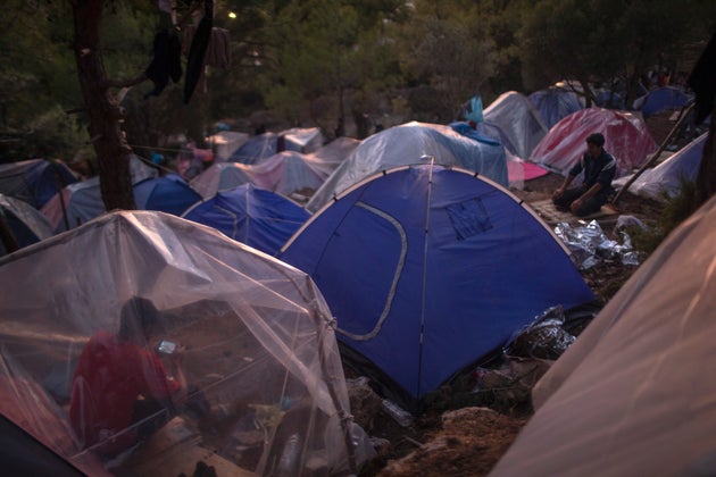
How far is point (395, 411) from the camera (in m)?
4.746
